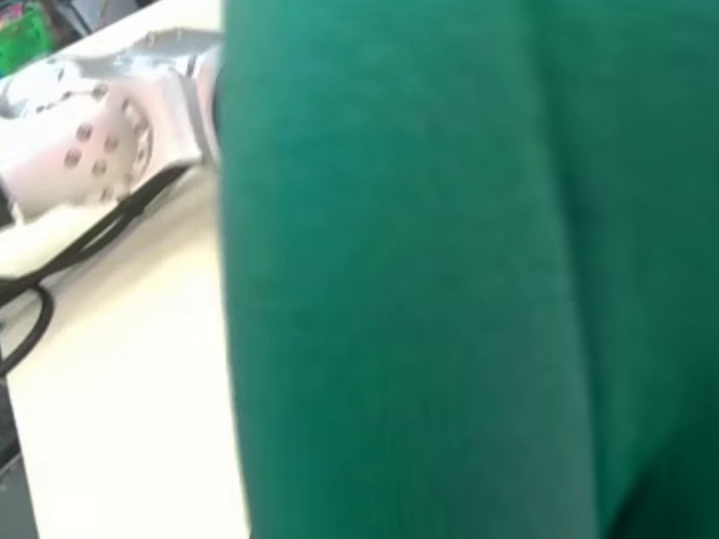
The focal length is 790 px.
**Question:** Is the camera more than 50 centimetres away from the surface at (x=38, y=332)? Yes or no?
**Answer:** No

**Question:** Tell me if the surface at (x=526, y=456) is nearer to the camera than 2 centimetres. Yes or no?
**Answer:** No

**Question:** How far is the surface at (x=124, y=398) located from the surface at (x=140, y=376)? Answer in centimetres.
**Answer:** 1.1 centimetres

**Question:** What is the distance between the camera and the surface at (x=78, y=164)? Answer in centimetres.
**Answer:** 33.1 centimetres

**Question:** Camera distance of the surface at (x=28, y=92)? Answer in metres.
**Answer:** 0.333 metres

